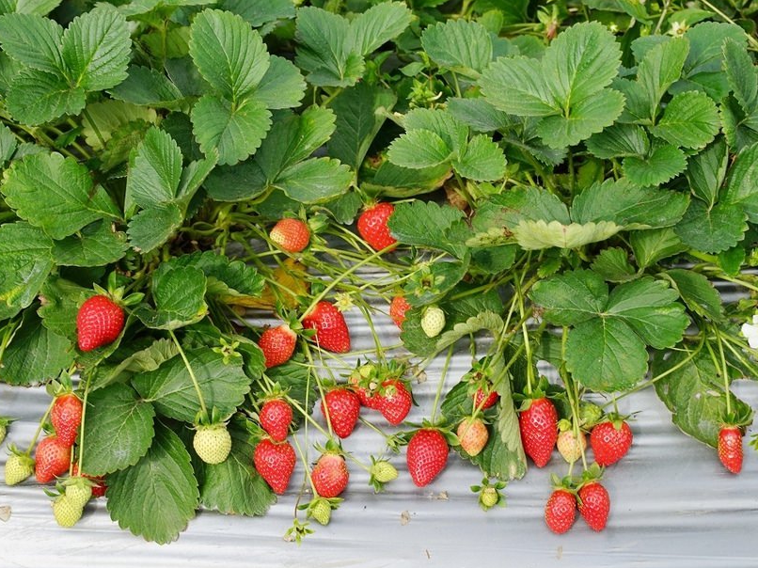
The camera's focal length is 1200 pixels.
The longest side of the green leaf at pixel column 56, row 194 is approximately 7.9 cm.
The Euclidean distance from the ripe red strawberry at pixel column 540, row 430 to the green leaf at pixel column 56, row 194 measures 34.5 cm.
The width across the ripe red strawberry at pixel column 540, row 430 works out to 2.5 cm.
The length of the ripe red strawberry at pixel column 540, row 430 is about 4.4 cm.
